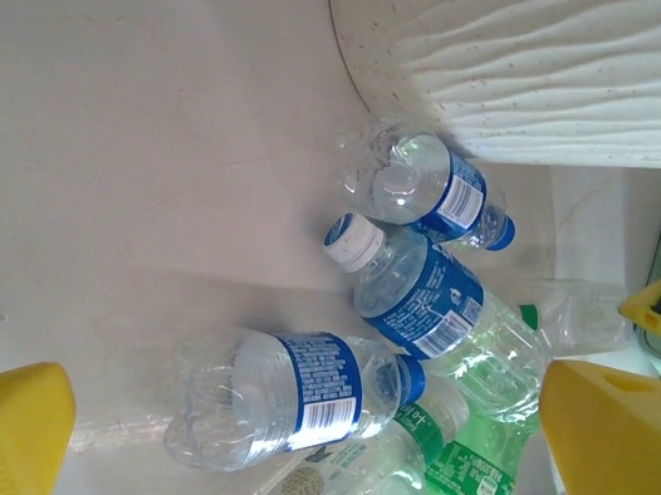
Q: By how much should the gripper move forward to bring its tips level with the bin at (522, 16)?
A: Close to 5.9 in.
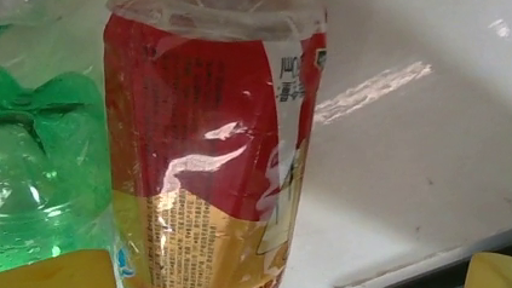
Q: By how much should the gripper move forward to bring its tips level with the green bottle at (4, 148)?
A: Close to 1.6 in.
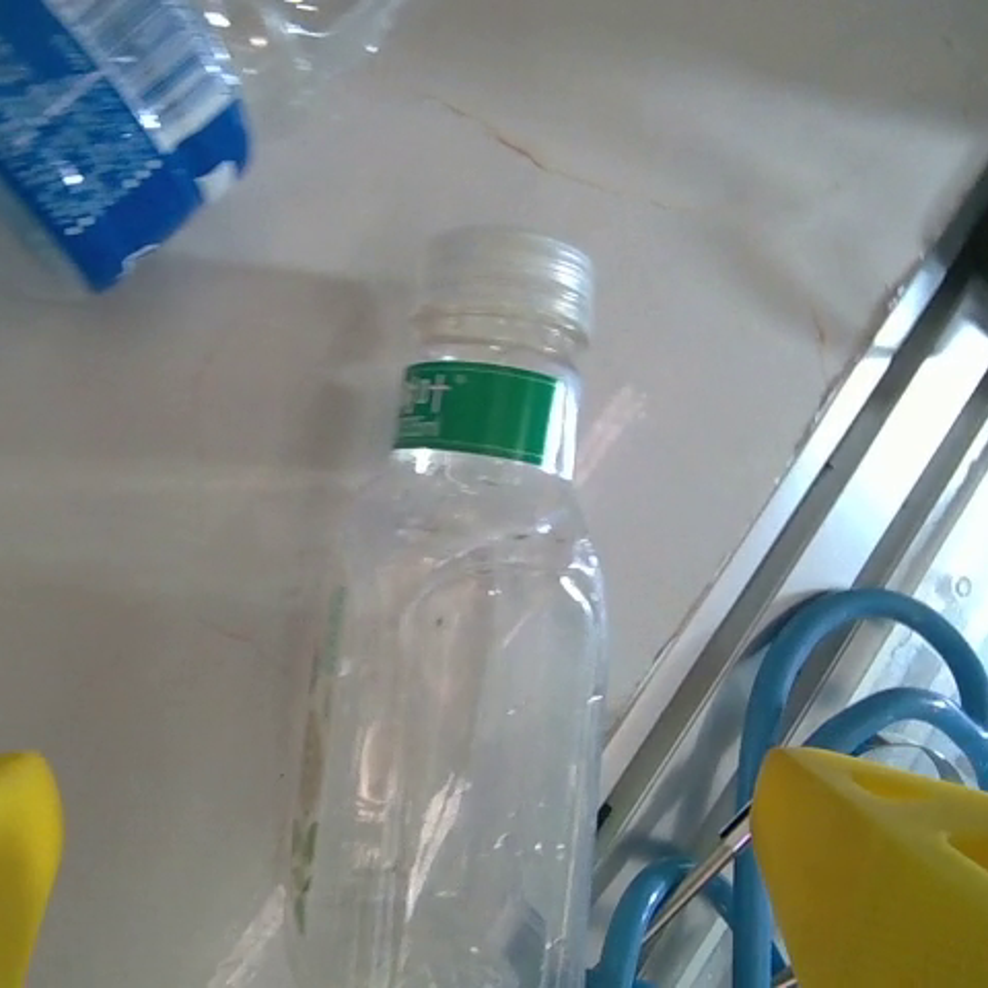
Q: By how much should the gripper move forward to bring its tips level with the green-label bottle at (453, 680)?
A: Close to 2.0 in.
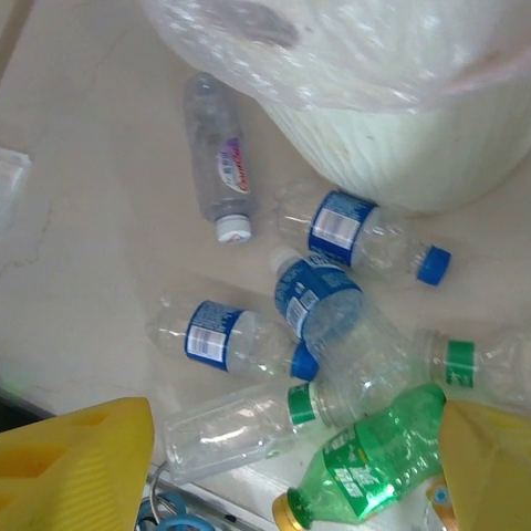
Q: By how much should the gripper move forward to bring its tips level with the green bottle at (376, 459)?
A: Close to 5.5 in.
